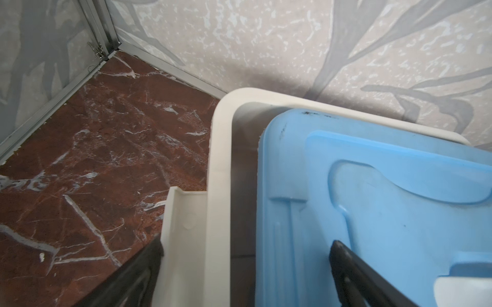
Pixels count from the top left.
Would the blue lid remain out ahead of the end effector after it moves 0.015 m forward? Reply YES or NO.

YES

to point at the blue lid how must the gripper move in left right and up down
Answer in meters.

Right 0.105 m, then up 0.009 m

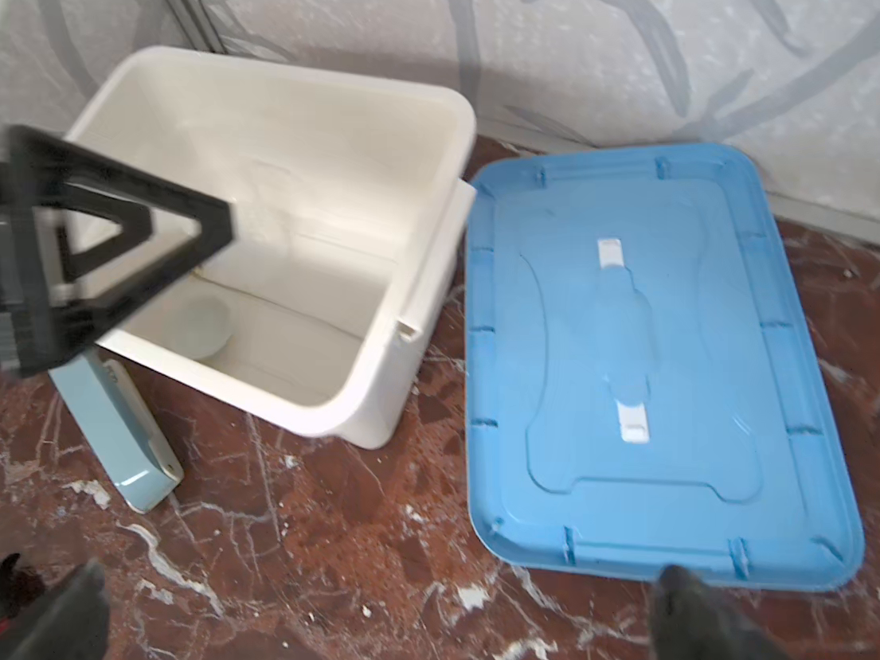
Would the blue lid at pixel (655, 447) remain out ahead of the end effector after it moves 0.1 m forward? Reply YES or NO.

YES

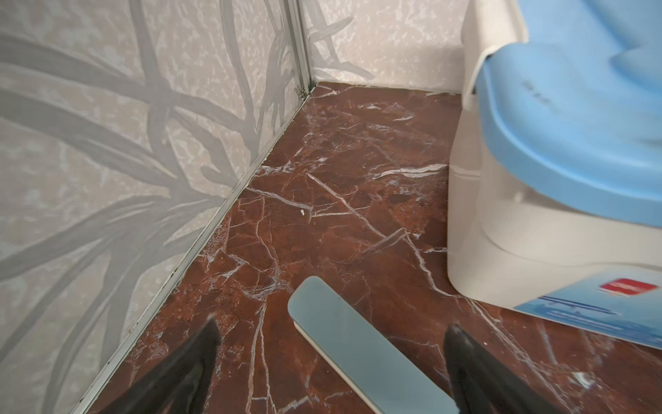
Would the blue lid remain out ahead of the end effector after it moves 0.01 m forward? Reply YES or NO.

YES

